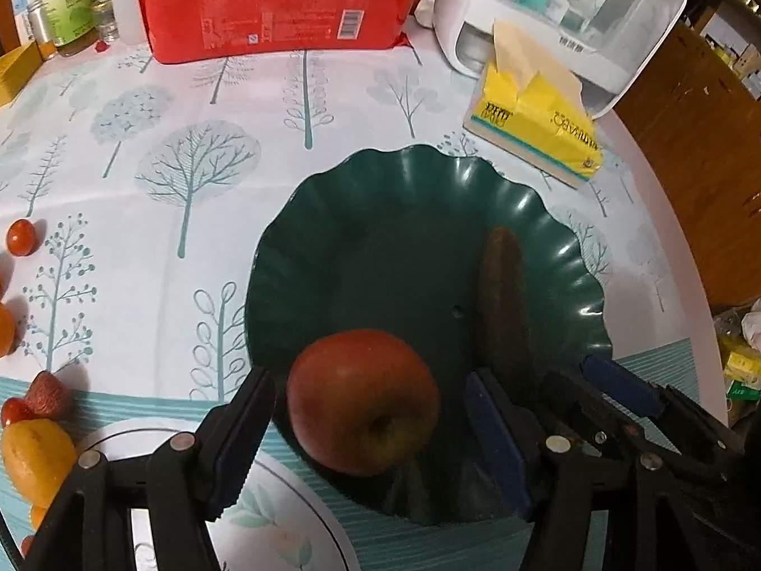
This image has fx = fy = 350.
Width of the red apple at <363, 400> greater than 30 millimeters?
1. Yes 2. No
1. Yes
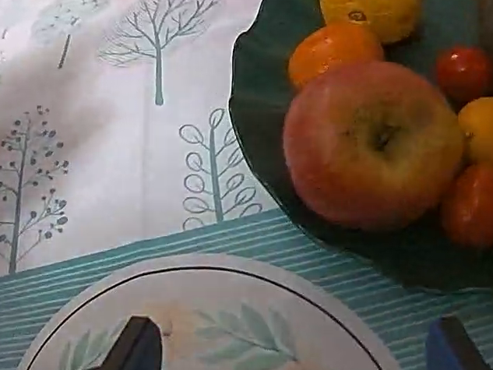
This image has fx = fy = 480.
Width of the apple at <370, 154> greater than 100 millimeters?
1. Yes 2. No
2. No
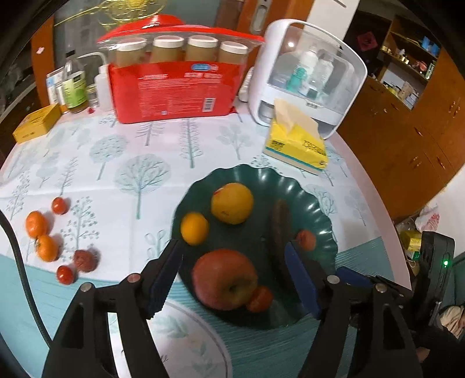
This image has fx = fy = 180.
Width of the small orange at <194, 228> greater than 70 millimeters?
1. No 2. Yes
1. No
